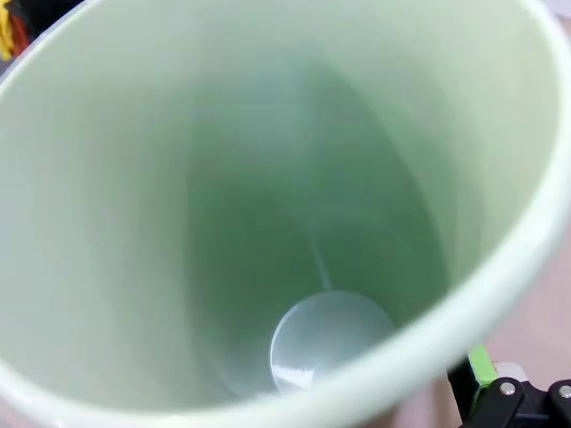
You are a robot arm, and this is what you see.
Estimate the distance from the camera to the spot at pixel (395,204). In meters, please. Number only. 0.125
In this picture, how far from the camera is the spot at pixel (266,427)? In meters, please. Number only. 0.064
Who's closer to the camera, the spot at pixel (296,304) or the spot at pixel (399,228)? spot at pixel (399,228)
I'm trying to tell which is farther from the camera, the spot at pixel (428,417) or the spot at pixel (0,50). spot at pixel (0,50)
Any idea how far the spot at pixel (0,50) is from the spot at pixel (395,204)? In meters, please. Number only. 2.485
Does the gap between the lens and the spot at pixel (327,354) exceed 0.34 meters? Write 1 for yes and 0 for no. 0
